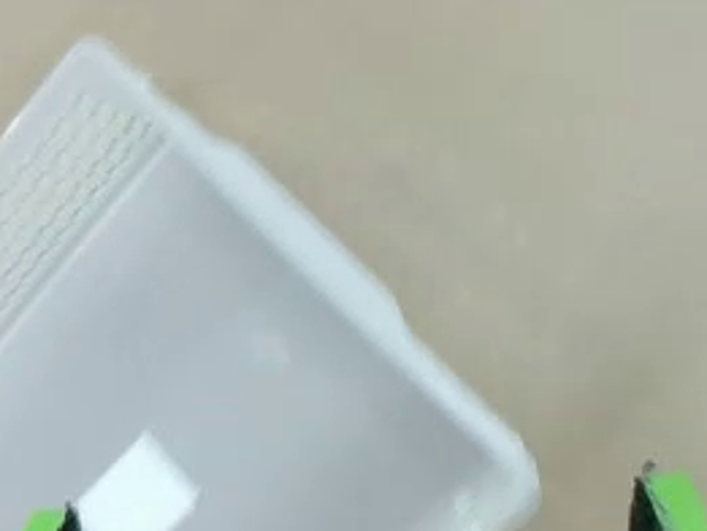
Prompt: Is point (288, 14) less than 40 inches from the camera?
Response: yes

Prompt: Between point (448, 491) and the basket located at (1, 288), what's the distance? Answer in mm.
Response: 198 millimeters

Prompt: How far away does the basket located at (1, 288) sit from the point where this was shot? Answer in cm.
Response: 39.0 centimeters

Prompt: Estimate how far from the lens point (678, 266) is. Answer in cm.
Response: 33.9 centimeters

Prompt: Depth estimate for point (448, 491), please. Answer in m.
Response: 0.359 meters

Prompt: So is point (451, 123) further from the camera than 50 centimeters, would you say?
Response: no

